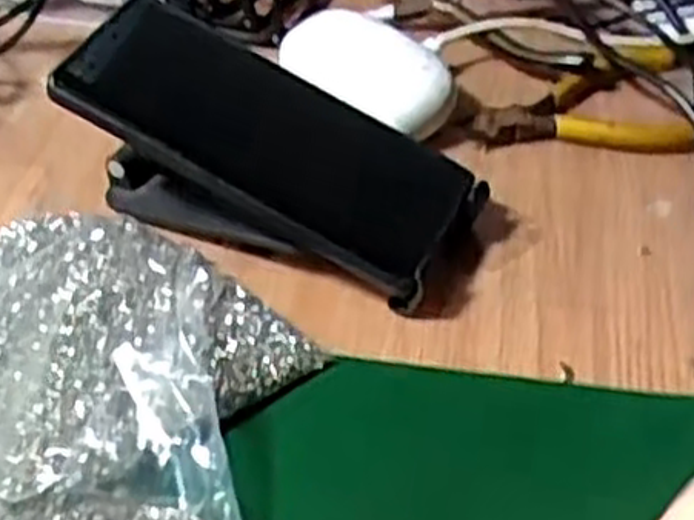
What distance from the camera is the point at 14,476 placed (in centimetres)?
34.9

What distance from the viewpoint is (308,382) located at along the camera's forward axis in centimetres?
39.3

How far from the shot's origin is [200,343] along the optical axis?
38.1cm

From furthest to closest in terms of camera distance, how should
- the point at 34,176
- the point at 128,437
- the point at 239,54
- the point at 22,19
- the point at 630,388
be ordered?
the point at 22,19
the point at 34,176
the point at 239,54
the point at 630,388
the point at 128,437

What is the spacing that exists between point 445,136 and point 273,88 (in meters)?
0.099

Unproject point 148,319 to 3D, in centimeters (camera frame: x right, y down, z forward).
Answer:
(-7.1, 2.1, 38.5)

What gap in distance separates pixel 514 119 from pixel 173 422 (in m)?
0.234

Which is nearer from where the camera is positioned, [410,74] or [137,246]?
[137,246]

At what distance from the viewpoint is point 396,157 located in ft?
1.521

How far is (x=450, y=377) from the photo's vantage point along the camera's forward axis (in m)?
0.400

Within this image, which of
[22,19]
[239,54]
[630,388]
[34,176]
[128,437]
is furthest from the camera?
[22,19]

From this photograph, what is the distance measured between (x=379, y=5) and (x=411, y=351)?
260 mm

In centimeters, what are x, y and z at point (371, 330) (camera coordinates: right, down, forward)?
(0.9, 2.7, 42.3)

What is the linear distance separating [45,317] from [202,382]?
2.54 inches

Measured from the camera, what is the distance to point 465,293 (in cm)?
43.3

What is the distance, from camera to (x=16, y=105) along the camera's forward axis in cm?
54.3

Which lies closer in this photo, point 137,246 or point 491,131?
point 137,246

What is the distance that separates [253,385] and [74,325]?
67mm

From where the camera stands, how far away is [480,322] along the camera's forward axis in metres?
0.420

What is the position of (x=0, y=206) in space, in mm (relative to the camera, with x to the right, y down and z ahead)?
(-155, -24, 481)

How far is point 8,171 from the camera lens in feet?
1.660

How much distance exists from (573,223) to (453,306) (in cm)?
7.3

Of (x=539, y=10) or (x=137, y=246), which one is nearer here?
(x=137, y=246)
